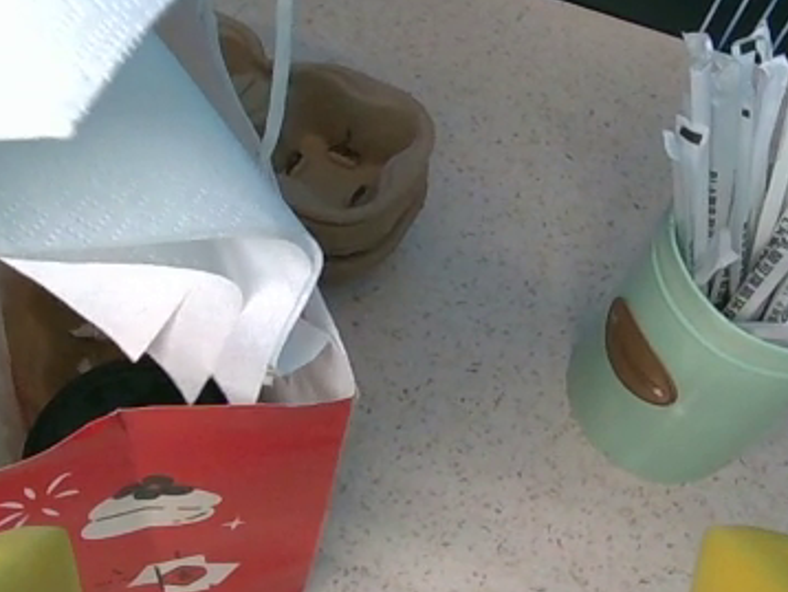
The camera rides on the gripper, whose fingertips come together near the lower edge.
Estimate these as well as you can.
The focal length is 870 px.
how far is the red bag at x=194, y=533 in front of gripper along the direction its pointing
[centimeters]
In the gripper's forward direction, the gap from the tips to the red bag at x=194, y=533 measures 13.4 cm.
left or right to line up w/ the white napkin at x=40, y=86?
In this image, the white napkin at x=40, y=86 sits on the gripper's left.
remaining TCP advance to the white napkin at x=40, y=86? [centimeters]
The approach depth from the fingertips to the white napkin at x=40, y=86 is about 4.8 cm.
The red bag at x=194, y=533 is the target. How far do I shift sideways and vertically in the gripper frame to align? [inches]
The alignment correction needed for the red bag at x=194, y=533 in the gripper frame is 2.3 in to the left and 5.0 in down.
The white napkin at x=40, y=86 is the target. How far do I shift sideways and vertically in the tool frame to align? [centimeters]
The alignment correction needed for the white napkin at x=40, y=86 in the gripper frame is 4.7 cm to the left and 4.0 cm up.
